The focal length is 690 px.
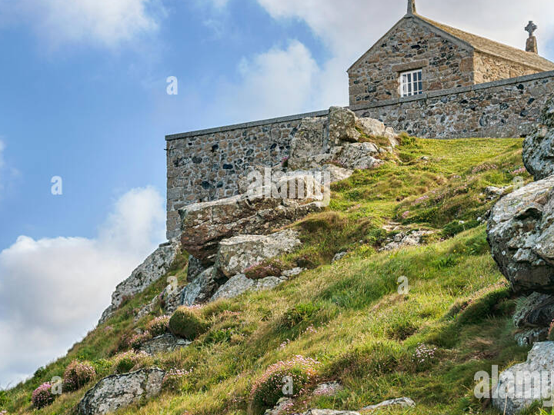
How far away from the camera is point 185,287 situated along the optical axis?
23799mm

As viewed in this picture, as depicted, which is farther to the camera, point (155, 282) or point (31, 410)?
point (155, 282)

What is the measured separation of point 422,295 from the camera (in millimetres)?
15012

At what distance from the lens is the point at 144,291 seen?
2917 centimetres

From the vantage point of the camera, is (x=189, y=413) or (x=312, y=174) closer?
(x=189, y=413)

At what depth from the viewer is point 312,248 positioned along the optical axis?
22.2m

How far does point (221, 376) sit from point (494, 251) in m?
6.24

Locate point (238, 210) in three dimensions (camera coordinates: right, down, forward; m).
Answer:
(-1.37, 0.13, 25.01)

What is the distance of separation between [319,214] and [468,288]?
9.89 m

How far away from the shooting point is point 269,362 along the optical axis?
46.3ft

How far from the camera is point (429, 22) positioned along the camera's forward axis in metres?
43.9

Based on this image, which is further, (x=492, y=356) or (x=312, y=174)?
(x=312, y=174)

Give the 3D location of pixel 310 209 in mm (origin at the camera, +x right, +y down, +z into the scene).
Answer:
(1252, 76, 25846)

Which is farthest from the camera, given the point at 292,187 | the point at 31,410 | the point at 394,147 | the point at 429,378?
the point at 394,147

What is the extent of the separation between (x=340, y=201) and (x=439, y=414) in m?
17.5

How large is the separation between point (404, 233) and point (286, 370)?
10.4m

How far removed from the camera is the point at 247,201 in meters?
25.3

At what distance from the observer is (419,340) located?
40.0ft

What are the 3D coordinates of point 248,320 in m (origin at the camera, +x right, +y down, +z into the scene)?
(-0.73, 2.87, 17.47)

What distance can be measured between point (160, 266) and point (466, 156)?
14695 millimetres

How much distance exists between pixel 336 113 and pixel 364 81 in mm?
13162

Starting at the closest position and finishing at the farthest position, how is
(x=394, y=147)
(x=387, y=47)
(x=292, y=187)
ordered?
(x=292, y=187) → (x=394, y=147) → (x=387, y=47)

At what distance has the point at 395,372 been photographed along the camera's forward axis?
11396 mm
